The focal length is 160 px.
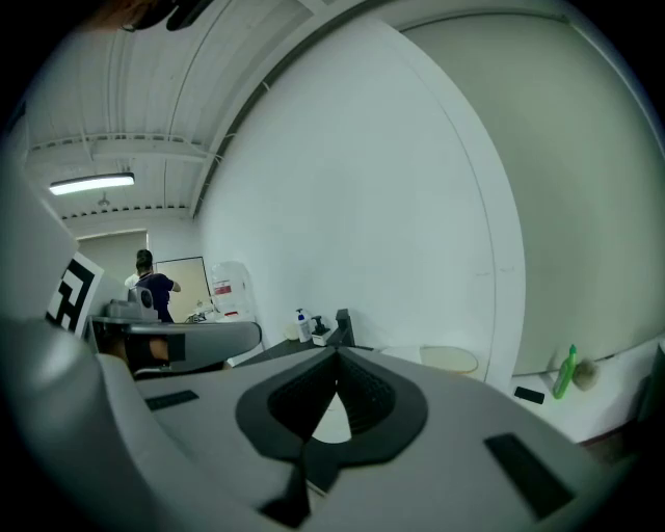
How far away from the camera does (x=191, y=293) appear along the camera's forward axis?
2239 millimetres

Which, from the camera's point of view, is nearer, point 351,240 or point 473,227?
point 473,227

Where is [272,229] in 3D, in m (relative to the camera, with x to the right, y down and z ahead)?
(-0.368, -0.213, 0.889)

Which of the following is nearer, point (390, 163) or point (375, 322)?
point (390, 163)

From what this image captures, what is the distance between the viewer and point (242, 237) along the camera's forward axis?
3.867 ft

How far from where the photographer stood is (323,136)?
0.595 m

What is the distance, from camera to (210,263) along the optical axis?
2101mm

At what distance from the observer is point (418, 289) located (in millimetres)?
461

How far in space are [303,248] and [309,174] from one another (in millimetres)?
357

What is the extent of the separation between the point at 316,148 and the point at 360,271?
1.958 feet

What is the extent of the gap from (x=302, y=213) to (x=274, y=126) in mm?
723

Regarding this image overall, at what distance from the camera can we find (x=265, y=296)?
1.042 meters

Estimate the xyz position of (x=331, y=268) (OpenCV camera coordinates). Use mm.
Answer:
(-10, 16, 657)

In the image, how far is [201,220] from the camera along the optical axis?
2.450 meters

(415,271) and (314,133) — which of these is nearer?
(415,271)

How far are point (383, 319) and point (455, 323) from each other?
243mm

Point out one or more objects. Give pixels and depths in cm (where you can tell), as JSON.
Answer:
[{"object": "oval dish", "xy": [449, 361], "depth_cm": 35.5}, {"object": "green bottle", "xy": [566, 373]}]

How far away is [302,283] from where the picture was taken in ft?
2.561
